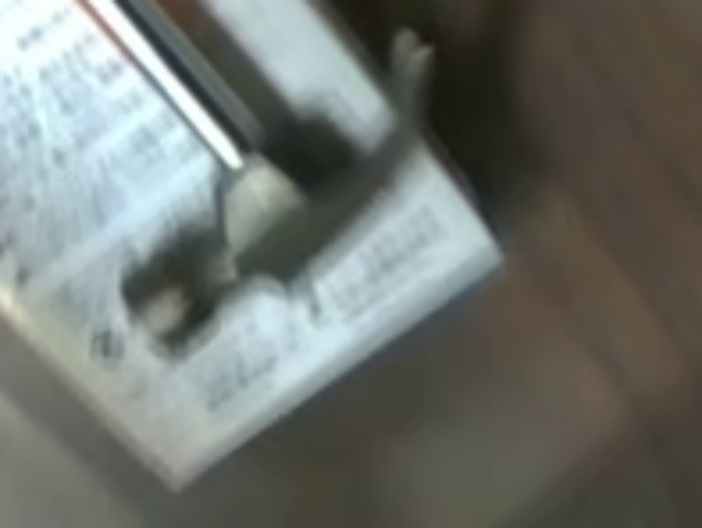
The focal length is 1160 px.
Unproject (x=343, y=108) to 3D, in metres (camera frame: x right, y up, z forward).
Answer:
(0.000, 0.027, 0.199)

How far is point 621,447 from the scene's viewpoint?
0.25 metres

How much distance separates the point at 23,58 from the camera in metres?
0.20

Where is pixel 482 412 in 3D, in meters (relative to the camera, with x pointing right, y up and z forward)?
(0.029, -0.031, 0.247)

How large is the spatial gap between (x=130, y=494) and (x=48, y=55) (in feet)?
0.33

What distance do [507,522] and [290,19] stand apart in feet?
0.41

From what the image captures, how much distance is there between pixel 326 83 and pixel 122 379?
66 millimetres

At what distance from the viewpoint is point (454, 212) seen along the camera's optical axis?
206 mm

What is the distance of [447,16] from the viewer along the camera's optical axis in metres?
0.22

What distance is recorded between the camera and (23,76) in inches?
7.87

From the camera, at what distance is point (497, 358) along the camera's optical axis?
0.796 ft

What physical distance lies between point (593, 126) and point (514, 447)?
0.07 metres

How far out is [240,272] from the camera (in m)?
0.21

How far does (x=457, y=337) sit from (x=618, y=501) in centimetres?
5.4

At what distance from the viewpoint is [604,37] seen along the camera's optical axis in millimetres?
218

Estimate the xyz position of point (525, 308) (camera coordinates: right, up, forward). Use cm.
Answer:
(3.7, -0.9, 23.8)

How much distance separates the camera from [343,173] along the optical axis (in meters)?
0.20
